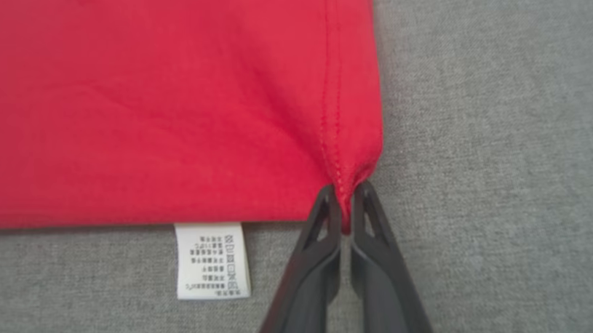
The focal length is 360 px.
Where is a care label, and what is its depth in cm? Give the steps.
Pixel: (212, 260)
Edge pixels: (211, 224), (213, 299)
Size in pixels = sqrt((213 - 211)^2 + (299 - 224)^2) = 75 px
Physical size: about 2.3 cm
Depth = focal length * physical size / size in pixels = 360 * 2.3 / 75 = 11.0 cm
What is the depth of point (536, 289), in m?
0.098
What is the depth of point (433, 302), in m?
0.102
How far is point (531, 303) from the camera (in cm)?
9.7
